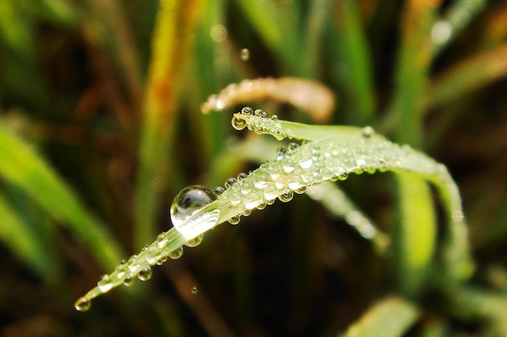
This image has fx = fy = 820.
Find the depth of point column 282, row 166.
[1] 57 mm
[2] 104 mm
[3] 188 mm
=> [1] 57 mm
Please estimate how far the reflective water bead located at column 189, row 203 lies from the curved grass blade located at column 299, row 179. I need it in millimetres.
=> 8 mm
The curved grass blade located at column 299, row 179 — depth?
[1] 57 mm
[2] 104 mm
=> [1] 57 mm
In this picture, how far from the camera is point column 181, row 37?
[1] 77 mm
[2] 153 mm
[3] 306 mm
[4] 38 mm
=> [1] 77 mm
